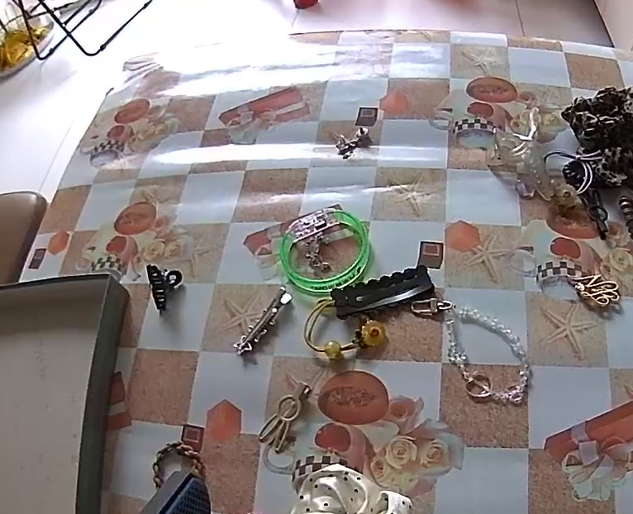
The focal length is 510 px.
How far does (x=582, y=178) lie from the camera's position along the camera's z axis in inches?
16.39

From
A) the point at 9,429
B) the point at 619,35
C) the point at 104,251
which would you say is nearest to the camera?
the point at 9,429

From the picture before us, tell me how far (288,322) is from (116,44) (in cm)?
190.5

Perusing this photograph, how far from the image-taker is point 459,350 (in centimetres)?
36.9

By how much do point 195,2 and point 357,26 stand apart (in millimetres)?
771

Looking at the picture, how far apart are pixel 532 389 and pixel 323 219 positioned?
0.232 m

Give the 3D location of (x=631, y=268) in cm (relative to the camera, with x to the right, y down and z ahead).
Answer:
(26.5, 0.3, 37.3)

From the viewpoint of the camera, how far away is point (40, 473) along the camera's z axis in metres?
0.386

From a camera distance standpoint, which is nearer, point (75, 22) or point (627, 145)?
point (627, 145)

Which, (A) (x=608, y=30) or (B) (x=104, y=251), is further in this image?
(A) (x=608, y=30)

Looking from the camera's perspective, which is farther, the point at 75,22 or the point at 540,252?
the point at 75,22

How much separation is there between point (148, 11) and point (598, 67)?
1985mm

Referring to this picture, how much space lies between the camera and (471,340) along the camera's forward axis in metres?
0.372

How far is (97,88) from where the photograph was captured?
1709mm

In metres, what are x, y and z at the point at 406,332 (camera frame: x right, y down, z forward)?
(0.070, 0.058, 0.387)

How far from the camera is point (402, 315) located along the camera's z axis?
15.56 inches

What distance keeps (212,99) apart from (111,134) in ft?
0.461

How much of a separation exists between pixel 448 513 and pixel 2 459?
41.5 cm

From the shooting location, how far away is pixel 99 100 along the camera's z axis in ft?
5.430

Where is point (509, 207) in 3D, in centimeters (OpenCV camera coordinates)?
(16.9, -4.8, 42.8)

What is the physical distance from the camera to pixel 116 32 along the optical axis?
1895 mm

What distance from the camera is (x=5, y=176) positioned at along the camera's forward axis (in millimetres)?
1596

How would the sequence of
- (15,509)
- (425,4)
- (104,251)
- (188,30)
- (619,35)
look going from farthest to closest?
(188,30)
(425,4)
(619,35)
(104,251)
(15,509)
